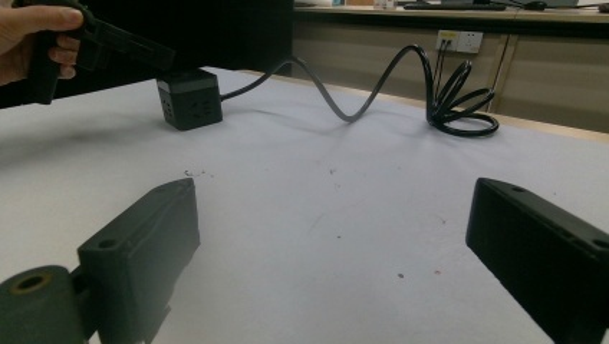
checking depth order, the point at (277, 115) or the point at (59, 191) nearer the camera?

point at (59, 191)

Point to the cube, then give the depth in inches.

(188, 98), 13.9 in

